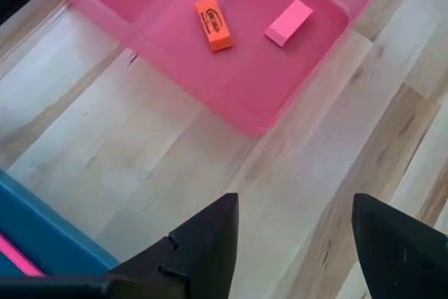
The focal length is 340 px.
**Question:** How far does the hand need to go straight ahead to be even with the pink bin located at 246,64?
**Answer:** about 228mm

**Question:** What horizontal-and-vertical displacement aligns the gripper with the pink bin located at 246,64?
**Answer:** left 33mm and up 23mm

